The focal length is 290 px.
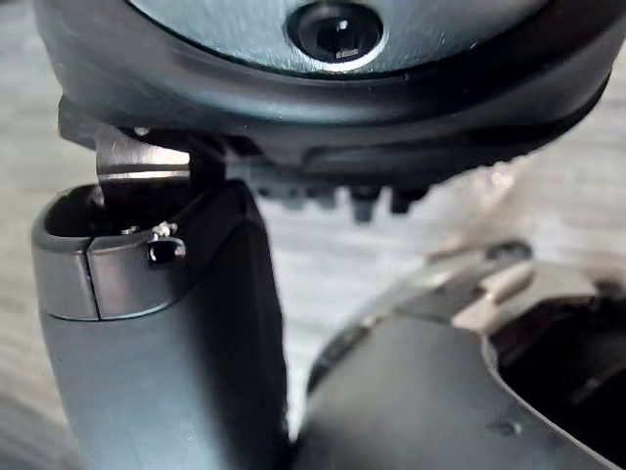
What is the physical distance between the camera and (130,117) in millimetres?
52

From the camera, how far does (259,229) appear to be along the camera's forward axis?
0.063m

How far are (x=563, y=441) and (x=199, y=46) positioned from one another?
0.359ft

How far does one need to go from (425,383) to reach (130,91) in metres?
0.079

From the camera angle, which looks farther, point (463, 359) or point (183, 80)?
point (463, 359)

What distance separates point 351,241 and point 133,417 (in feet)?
1.955

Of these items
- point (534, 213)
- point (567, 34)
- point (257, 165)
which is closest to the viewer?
point (567, 34)

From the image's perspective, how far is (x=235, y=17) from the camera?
40 mm

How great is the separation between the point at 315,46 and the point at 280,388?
68 mm

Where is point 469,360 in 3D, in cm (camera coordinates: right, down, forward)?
(4.9, 4.0, 9.7)

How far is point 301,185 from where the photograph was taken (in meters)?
0.076

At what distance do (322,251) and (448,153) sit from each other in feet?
1.968

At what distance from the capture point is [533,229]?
0.538 m

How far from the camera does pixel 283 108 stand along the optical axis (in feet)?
0.162

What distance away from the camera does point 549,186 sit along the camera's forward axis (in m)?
0.524

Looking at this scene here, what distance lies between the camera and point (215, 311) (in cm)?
5.2

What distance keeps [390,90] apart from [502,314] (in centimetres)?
20.9

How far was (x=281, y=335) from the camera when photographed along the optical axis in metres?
0.071

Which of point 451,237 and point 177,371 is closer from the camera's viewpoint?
point 177,371

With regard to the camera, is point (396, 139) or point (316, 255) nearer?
point (396, 139)

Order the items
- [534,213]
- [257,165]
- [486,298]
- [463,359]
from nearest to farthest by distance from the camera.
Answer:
[257,165], [463,359], [486,298], [534,213]

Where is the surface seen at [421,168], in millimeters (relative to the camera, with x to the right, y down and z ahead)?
(24, -16, 69)

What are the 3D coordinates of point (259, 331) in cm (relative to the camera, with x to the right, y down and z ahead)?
(-1.2, 1.9, 6.1)
